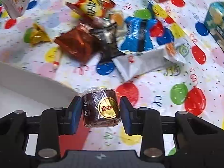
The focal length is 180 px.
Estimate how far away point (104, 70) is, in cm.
34.5
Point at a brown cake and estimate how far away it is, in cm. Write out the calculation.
Pixel: (100, 110)
Edges: (98, 89), (103, 127)
Span in pixels = sqrt((103 - 98)^2 + (127 - 89)^2) = 38 px
True span ≈ 3.2 cm
Depth = focal length * true span / span in pixels = 180 * 3.2 / 38 = 15.2 cm
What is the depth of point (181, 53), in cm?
33.2
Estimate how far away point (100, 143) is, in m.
0.264
